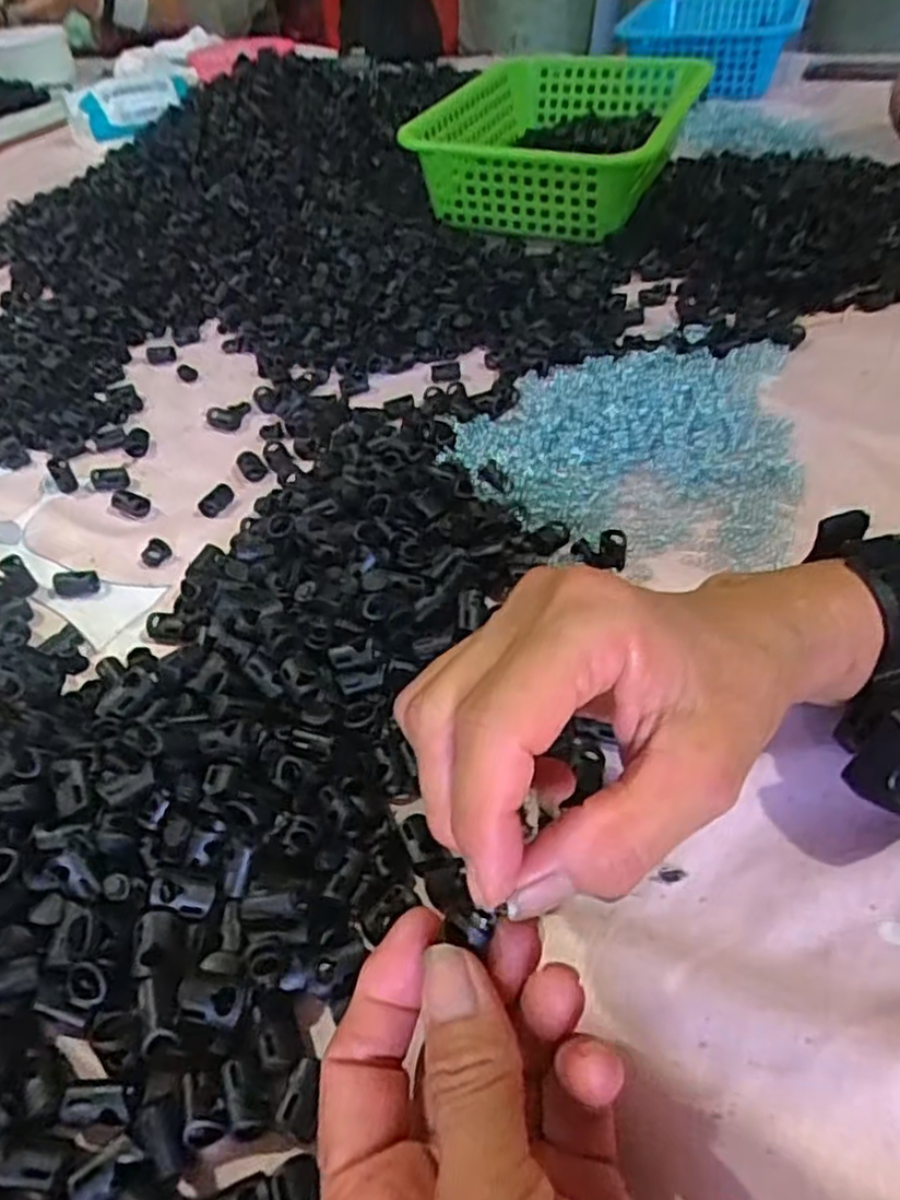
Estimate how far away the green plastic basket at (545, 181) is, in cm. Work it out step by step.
Endpoints: (397, 142), (675, 148)
Real size ~ 26.6 cm
Size in pixels = sqrt((675 - 397)**2 + (148 - 142)**2) = 278 px
Focal length ~ 770 px
Depth = focal length * real size / size in pixels = 770 * 26.6 / 278 = 73.7 cm
